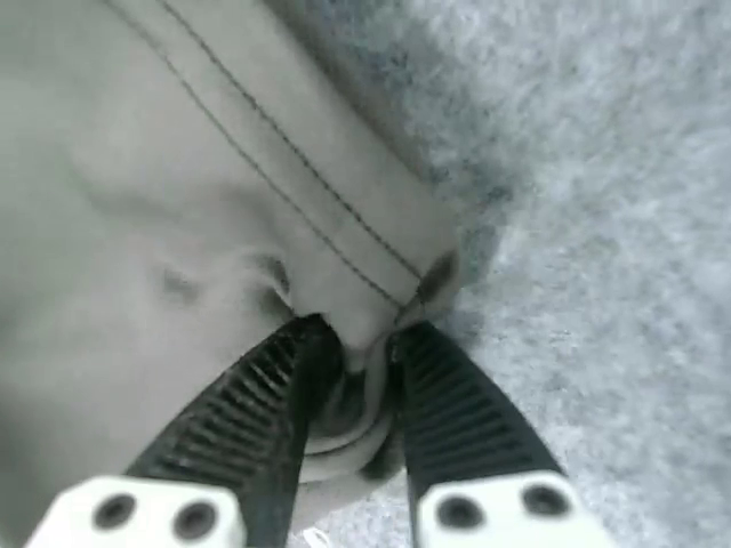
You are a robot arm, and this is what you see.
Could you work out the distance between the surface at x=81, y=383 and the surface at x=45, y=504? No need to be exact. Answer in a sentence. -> Going straight from the surface at x=81, y=383 to the surface at x=45, y=504 covers 52 mm.
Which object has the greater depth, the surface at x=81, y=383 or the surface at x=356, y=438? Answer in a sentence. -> Of the surface at x=81, y=383 and the surface at x=356, y=438, the one sitting further away is the surface at x=81, y=383.
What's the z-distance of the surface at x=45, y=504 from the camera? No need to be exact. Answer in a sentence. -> Seen from the camera, the surface at x=45, y=504 lies at a depth of 169 mm.
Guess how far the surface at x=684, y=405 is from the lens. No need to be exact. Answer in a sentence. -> The camera sees the surface at x=684, y=405 at a depth of 111 mm.
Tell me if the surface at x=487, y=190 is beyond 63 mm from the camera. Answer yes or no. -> yes
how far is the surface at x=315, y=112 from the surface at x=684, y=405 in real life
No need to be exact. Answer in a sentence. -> The real-world distance between the surface at x=684, y=405 and the surface at x=315, y=112 is approximately 100 mm.
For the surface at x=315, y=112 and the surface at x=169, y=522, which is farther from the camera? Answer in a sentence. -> Of the surface at x=315, y=112 and the surface at x=169, y=522, the one sitting further away is the surface at x=315, y=112.
